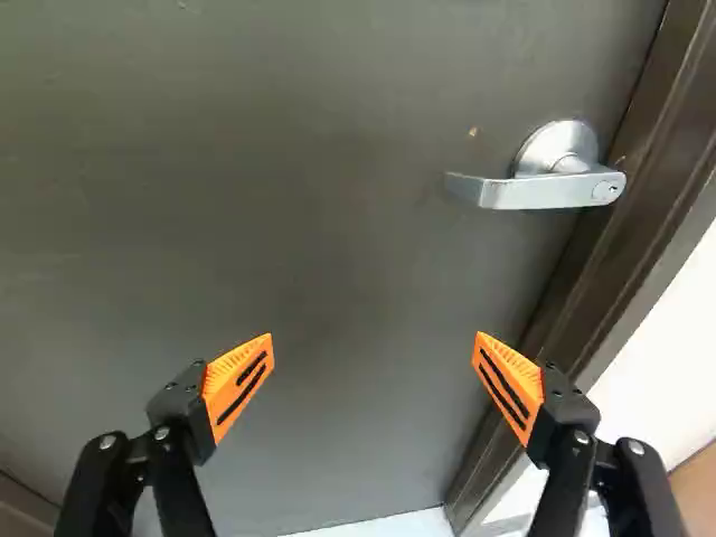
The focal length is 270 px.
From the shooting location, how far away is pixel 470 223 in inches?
11.61

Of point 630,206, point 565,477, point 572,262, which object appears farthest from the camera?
point 572,262

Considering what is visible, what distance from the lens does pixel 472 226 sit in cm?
29.8

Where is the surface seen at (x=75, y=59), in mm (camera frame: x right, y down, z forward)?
(-210, -159, 180)

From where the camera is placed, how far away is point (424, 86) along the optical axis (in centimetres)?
22.0

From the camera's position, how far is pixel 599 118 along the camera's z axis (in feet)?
0.823

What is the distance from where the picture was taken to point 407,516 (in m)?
0.798

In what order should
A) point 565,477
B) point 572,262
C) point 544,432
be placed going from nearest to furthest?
point 565,477
point 544,432
point 572,262

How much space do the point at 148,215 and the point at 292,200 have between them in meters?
0.134

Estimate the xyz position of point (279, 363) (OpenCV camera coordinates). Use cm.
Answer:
(-12.2, 11.6, 37.0)

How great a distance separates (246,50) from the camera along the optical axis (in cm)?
19.3

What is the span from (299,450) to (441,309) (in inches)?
15.27

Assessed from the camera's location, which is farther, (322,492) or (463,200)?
(322,492)

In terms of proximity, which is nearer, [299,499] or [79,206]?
[79,206]

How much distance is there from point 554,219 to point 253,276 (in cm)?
35.0

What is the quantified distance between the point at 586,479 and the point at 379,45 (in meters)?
0.280

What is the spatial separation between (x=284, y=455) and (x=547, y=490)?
1.763 ft

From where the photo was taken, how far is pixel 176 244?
10.43 inches

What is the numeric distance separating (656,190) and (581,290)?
0.127m

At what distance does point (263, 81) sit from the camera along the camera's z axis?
204mm

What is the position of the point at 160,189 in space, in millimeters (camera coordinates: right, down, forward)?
(-185, -81, 237)

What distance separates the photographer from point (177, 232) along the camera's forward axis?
25.9 cm
